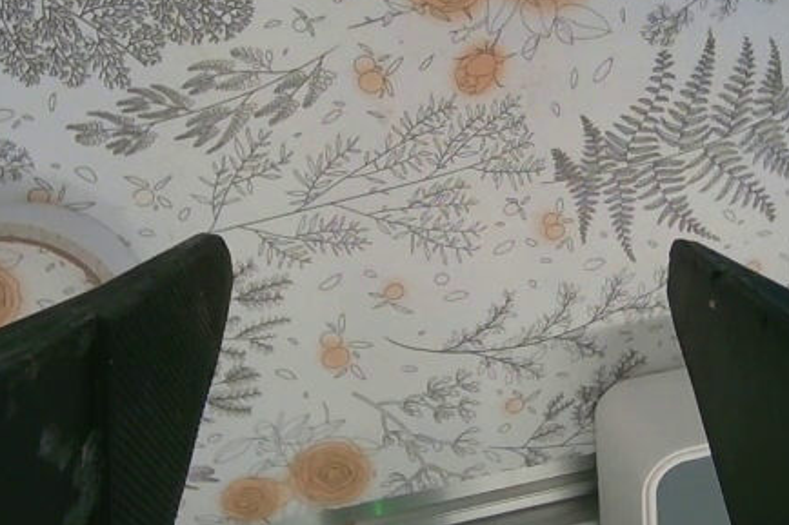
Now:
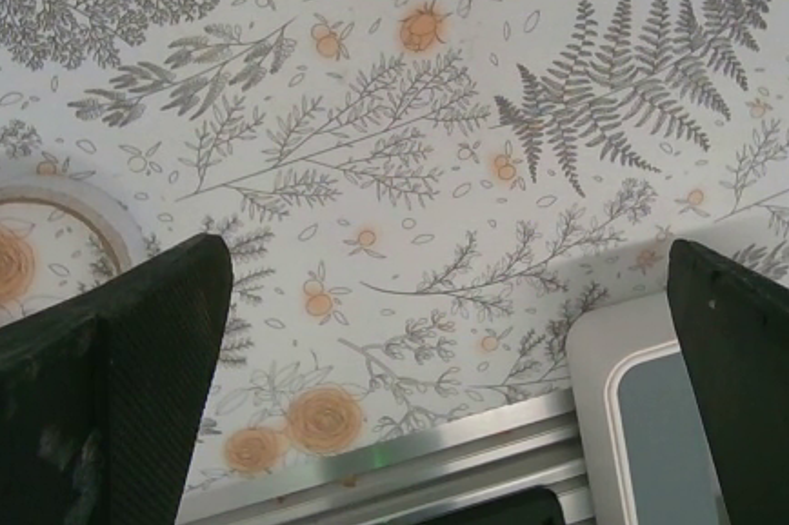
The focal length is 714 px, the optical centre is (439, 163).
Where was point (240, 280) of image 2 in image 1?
[252, 328]
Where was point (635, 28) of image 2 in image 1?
[715, 85]
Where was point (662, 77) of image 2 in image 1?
[737, 140]
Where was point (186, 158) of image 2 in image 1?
[200, 195]
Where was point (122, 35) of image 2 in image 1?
[134, 52]
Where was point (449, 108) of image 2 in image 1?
[501, 158]
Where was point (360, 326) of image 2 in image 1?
[378, 381]
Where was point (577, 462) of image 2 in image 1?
[590, 524]
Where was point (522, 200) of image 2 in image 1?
[568, 262]
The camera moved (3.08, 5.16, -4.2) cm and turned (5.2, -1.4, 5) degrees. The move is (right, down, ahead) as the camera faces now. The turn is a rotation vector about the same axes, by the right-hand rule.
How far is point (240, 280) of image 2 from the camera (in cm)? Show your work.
Same point in image 1: (252, 328)
Lens distortion: small
Without the rotation = (252, 328) rotated by (-5.2, 1.4, -5) degrees = (284, 412)
Shift in y = 412 - 280 = 132 px
Pixels from centre = 412 - 163 = 249 px
Depth = (focal length · move down - pixels from centre · move ahead) / shift = (714 · 5.16 - 249 · (-4.2)) / 132 = (3684.24 - (-1045.8)) / 132 = 4730.04 / 132 = 35.8 cm
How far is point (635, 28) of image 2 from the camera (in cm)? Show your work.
Same point in image 1: (715, 85)
Lens distortion: small
Without the rotation = (715, 85) rotated by (-5.2, 1.4, -5) degrees = (728, 125)
Shift in y = 125 - 28 = 97 px
Pixels from centre = 125 - 163 = -38 px
Depth = (focal length · move down - pixels from centre · move ahead) / shift = (714 · 5.16 - (-38) · (-4.2)) / 97 = (3684.24 - 159.6) / 97 = 3524.64 / 97 = 36.3 cm
